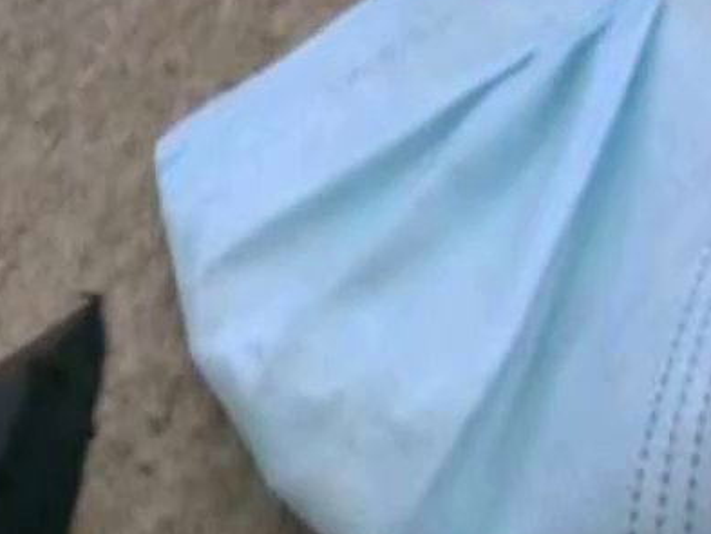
How far is the pale blue tissue at [534, 315] away from the point at [279, 294] (m)? Answer: 0.042
Estimate the camera's range to the pale blue tissue at [534, 315]. Answer in m. Answer: 0.120
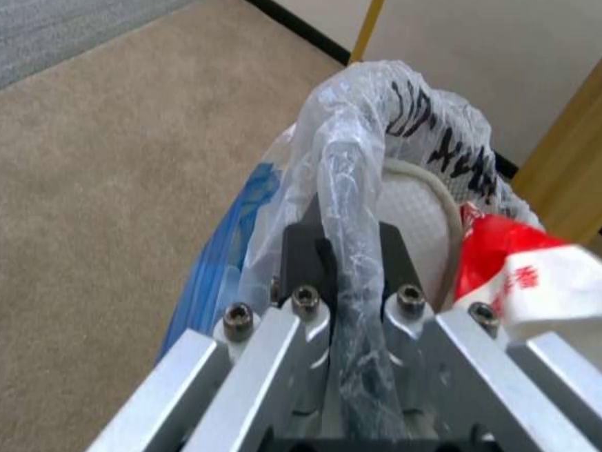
How far is the white slipper at [416, 220] away from the point at [29, 251] (m)? Answer: 0.506
Estimate the camera's range to the white slipper at [416, 220]. Answer in m. Answer: 0.157
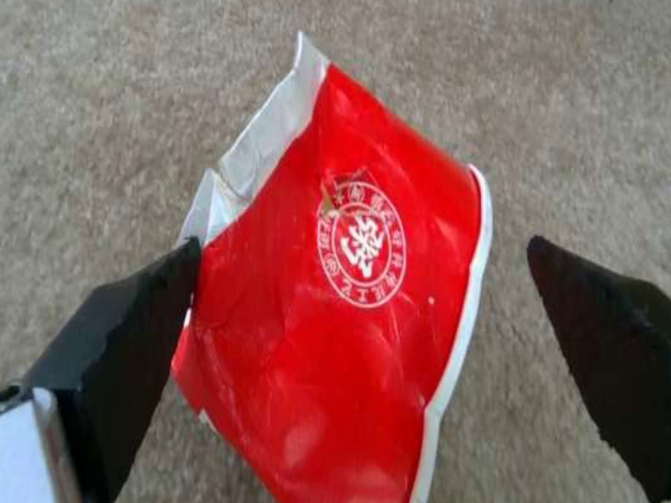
How far is the point at [539, 16] away from the point at [638, 23] (m)? Answer: 0.071
Estimate the camera's range to the point at [88, 393]. Answer in m. Answer: 0.071
